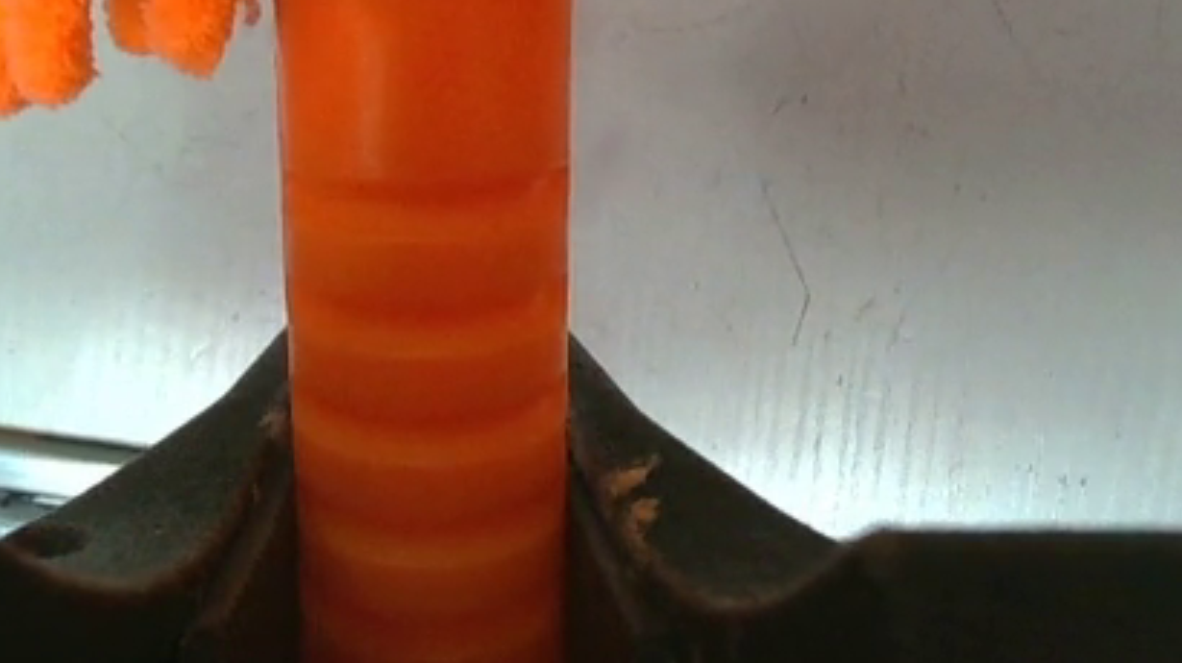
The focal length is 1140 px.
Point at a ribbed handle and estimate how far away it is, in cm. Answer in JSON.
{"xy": [428, 38], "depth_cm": 8.2}
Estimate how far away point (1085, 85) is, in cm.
24.0
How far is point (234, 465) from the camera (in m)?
0.091
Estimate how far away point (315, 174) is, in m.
0.087
